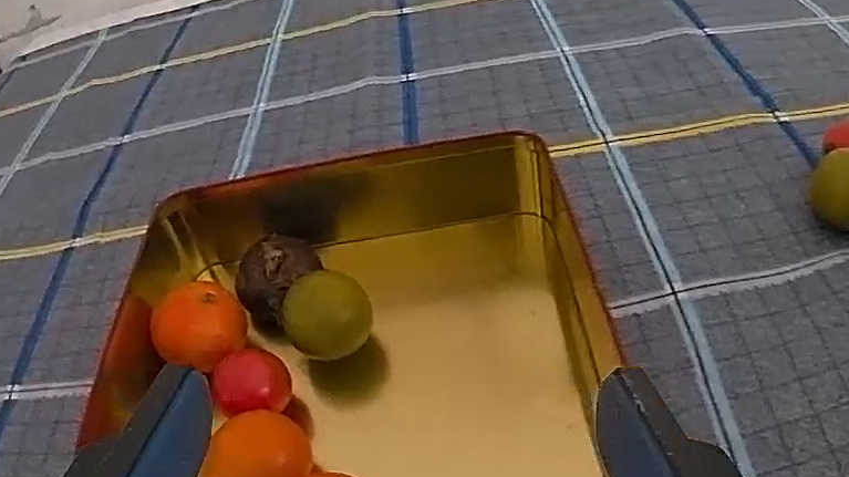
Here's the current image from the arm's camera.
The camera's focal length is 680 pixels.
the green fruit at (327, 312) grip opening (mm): 34
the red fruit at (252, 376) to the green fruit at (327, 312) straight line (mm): 37
